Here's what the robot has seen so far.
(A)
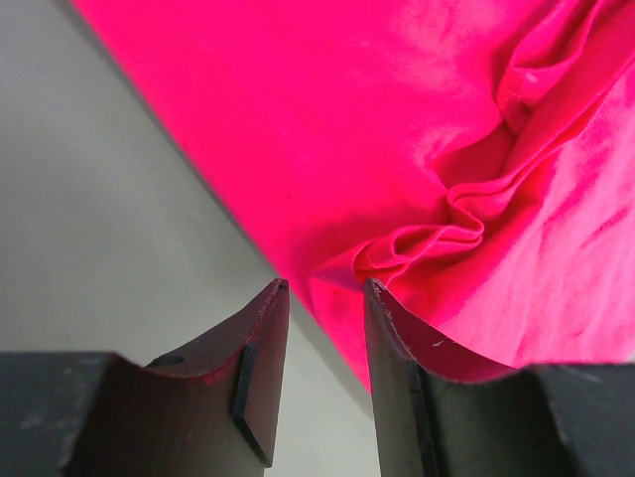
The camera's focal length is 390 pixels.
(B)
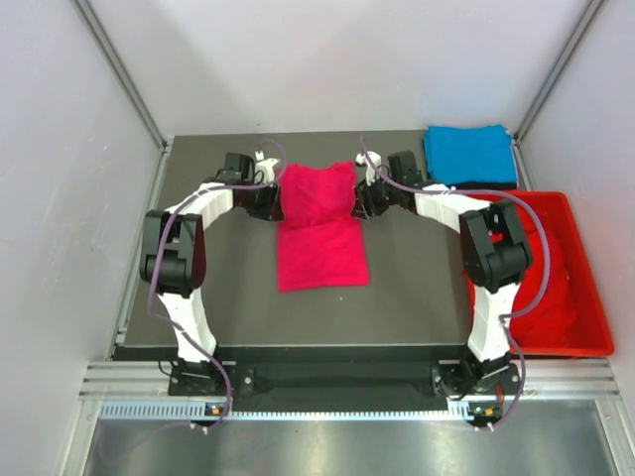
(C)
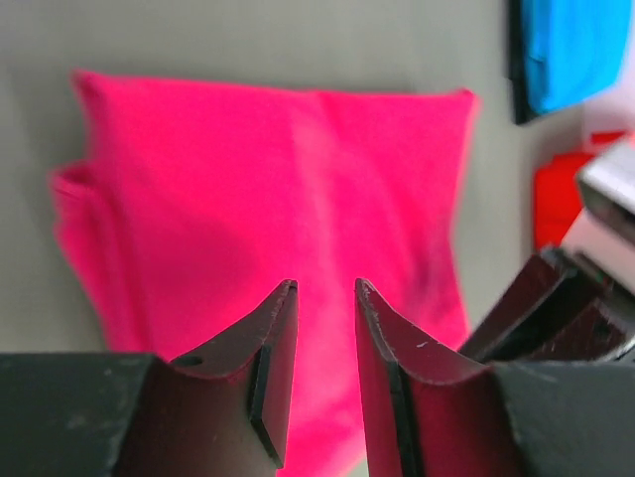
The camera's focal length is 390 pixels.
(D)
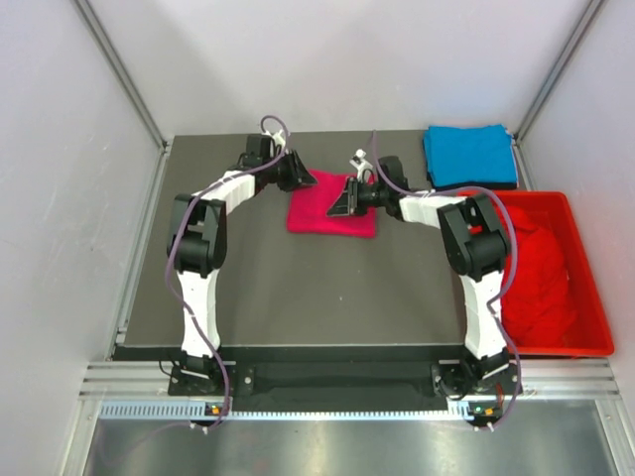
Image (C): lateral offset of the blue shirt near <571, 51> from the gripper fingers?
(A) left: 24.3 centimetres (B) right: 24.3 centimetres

(B)

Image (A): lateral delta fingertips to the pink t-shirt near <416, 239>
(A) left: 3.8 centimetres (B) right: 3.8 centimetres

(B)

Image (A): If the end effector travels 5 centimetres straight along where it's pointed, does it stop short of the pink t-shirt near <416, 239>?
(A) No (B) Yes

(A)

